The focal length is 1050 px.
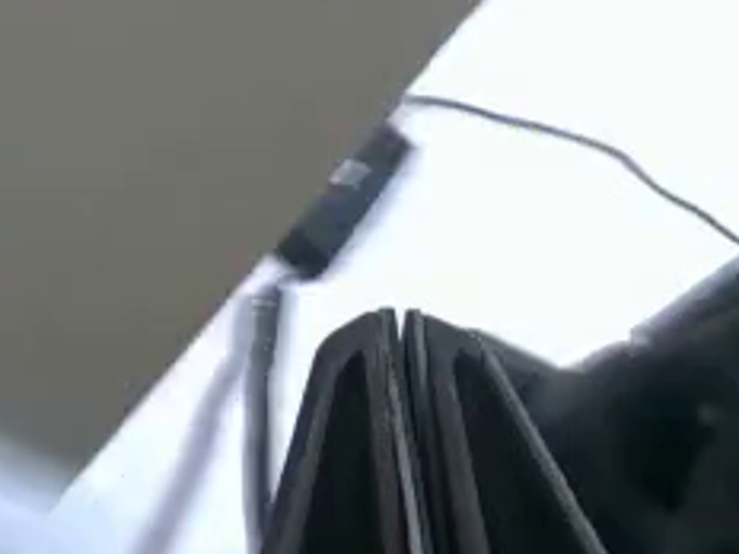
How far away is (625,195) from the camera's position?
1262mm

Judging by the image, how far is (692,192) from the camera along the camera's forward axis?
1.311 meters

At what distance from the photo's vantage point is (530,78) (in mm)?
1264

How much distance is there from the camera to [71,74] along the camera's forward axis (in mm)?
409
